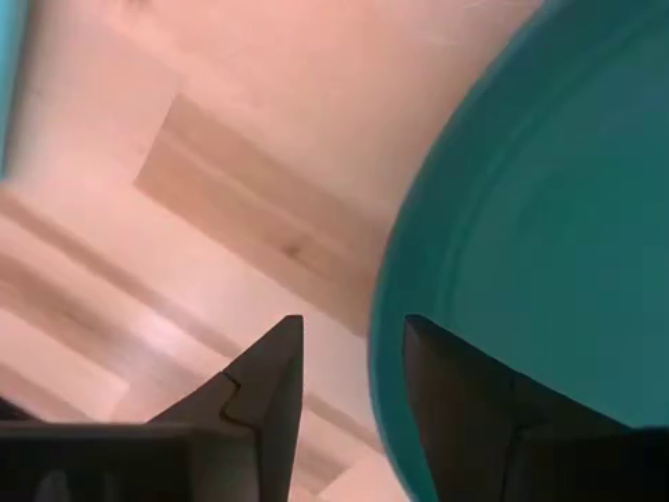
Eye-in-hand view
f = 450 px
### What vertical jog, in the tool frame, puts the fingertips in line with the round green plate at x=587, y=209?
22 mm up

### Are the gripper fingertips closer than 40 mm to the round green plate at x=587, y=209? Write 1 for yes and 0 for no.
0

